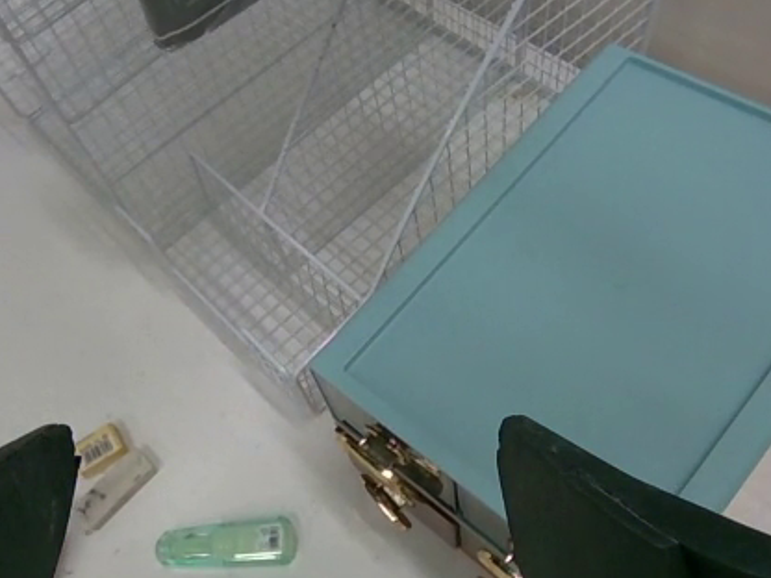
The forward distance from the fingertips along the gripper's axis to the green bottle is 105 mm.
Measured from the fingertips, the teal box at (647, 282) is 223 mm away.
The green bottle is positioned to the gripper's left.
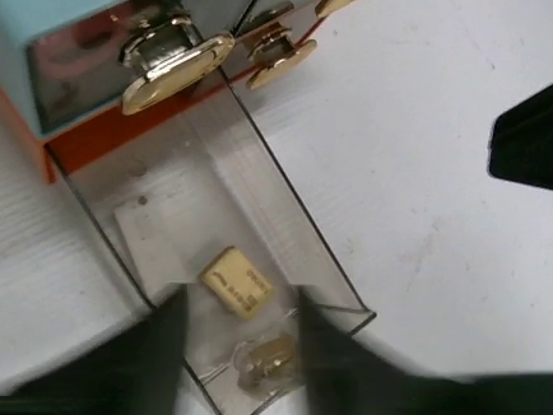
The forward distance from the fingertips along the gripper's axis to the gold knob at (170, 55) is 49 mm.
The gold knob at (170, 55) is positioned to the gripper's left.
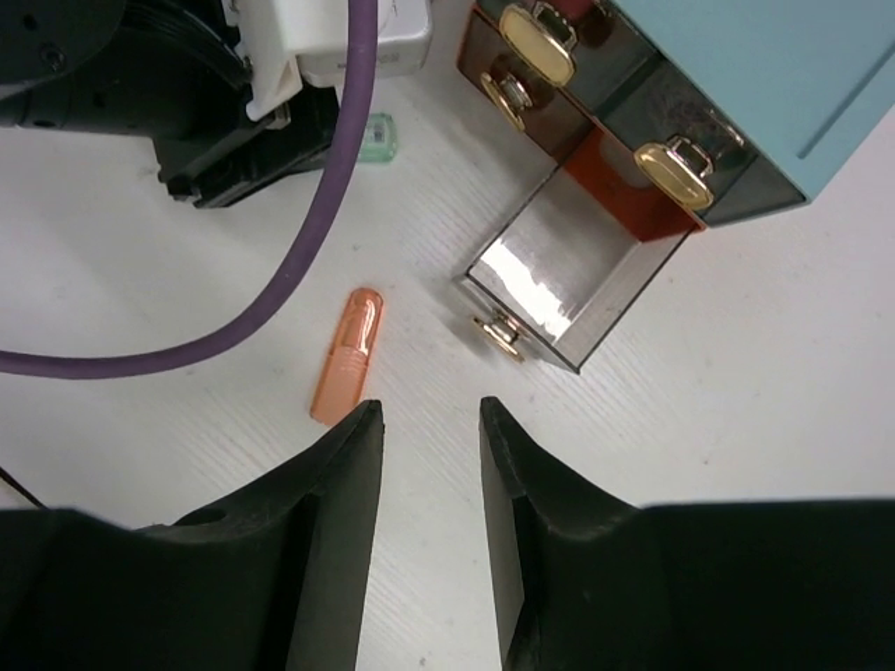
The forward distance from the fingertips along the gripper's axis to the gold knob at (678, 167) is 124 mm.
The gold knob at (678, 167) is positioned to the gripper's right.
